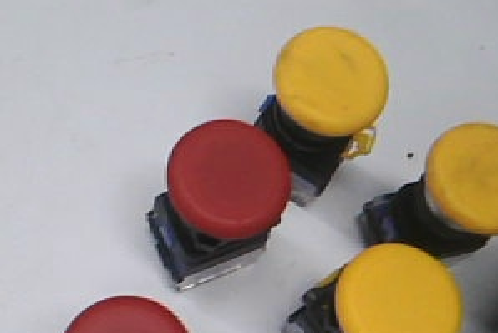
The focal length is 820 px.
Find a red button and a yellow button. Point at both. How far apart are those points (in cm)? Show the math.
Red button: at (228, 169), depth ≈ 24.6 cm
Yellow button: at (398, 303), depth ≈ 24.1 cm
Offset in the image plane ≈ 6.4 cm
Depth offset = 24.6 − 24.1 = 0.5 cm
Distance = √(offset in the image plane² + depth offset²) = √(6.4² + 0.5²) = 6.4 cm
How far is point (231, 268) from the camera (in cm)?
30.7
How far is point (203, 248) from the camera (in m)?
0.266
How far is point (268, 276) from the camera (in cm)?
31.6
